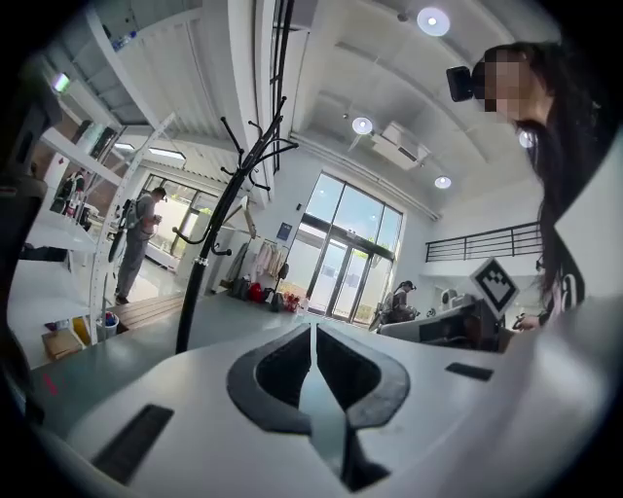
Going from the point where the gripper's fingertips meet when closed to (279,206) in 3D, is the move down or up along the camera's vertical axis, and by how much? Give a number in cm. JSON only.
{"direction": "up", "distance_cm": 128.1}

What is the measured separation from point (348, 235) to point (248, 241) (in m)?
2.969

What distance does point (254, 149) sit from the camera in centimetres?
53.9

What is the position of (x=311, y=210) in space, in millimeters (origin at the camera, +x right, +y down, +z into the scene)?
(-51, -1193, 4343)

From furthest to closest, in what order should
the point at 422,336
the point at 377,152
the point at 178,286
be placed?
the point at 377,152
the point at 178,286
the point at 422,336

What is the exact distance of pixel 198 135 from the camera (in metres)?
1.872

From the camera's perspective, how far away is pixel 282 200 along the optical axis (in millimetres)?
4039

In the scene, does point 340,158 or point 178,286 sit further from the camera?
point 340,158

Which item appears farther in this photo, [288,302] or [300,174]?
[300,174]

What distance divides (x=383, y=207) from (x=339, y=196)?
177.3 cm

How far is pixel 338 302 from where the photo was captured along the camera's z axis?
4350 mm

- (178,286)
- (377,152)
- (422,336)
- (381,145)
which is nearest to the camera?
(422,336)

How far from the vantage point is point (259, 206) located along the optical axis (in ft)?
12.730

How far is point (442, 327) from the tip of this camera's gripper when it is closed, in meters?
0.135

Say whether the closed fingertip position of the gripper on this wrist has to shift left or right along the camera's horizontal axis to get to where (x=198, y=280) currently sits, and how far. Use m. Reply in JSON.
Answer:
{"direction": "left", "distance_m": 0.440}

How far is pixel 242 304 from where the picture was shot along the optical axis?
9.399 ft

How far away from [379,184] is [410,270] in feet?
10.733

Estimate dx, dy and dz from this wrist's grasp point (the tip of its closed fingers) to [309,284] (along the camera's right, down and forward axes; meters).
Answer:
(-0.139, 0.931, 3.995)

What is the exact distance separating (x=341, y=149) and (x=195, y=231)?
4.906m

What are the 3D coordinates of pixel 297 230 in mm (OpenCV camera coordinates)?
(-453, -556, 4040)

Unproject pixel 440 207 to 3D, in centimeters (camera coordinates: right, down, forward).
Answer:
(520.7, -174.6, 481.8)

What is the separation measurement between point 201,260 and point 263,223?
3599mm

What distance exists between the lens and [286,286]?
394.8cm

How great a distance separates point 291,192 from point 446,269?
18.754 ft

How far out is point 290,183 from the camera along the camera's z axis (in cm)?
413.5

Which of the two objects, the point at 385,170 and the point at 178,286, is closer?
the point at 178,286

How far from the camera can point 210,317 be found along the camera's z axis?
1.802 m
